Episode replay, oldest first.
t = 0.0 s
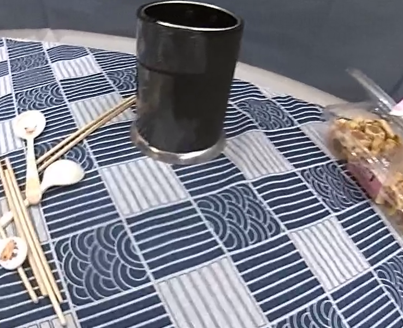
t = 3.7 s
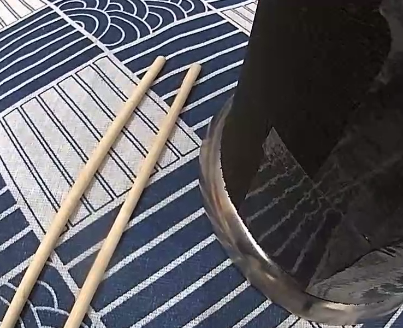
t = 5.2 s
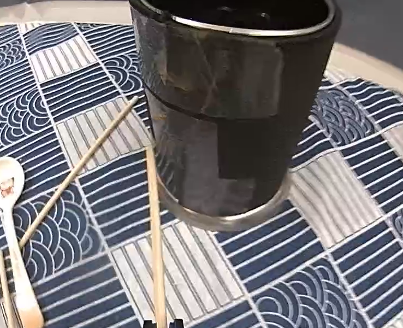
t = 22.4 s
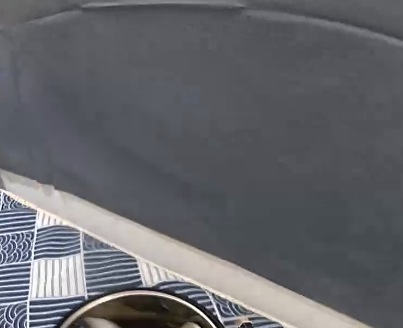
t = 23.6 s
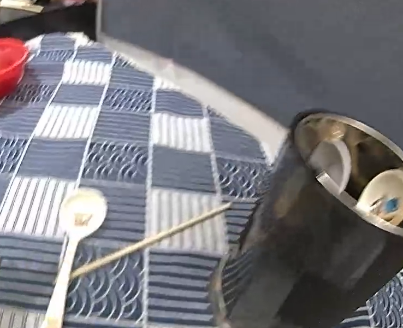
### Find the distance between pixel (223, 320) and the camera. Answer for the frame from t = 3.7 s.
Close to 10.7 cm.

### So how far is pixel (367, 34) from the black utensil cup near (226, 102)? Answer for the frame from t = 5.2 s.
roughly 32.3 cm

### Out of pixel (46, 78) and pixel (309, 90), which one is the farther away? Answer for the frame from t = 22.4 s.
Pixel (46, 78) is deeper.

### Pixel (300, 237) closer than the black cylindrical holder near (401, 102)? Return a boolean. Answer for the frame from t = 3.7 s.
False

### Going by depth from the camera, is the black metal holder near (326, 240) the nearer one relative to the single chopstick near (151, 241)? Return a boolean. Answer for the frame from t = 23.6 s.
True

